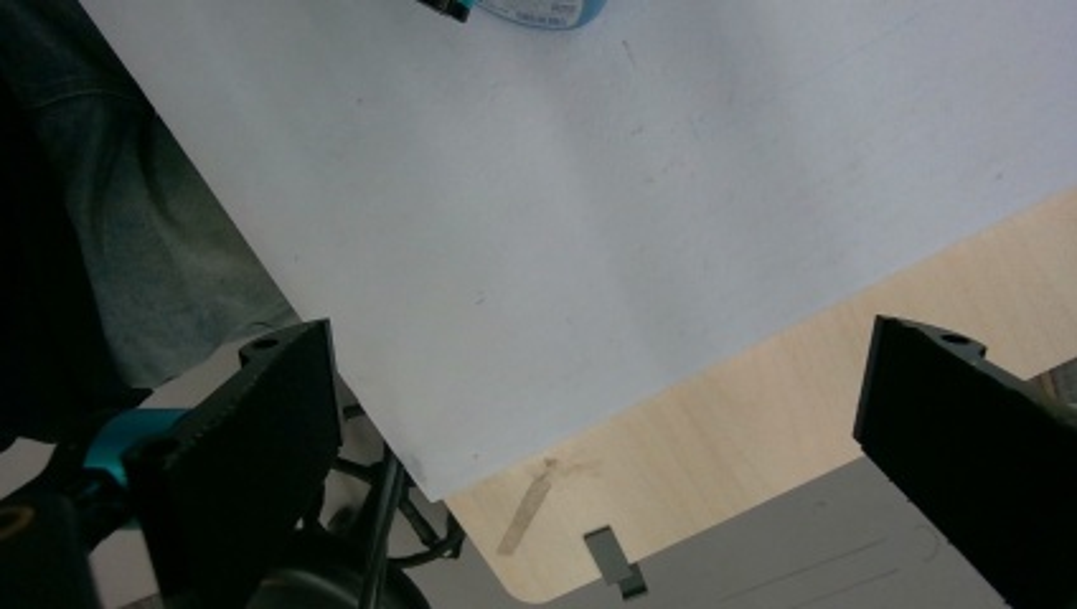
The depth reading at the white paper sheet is 316 millimetres.
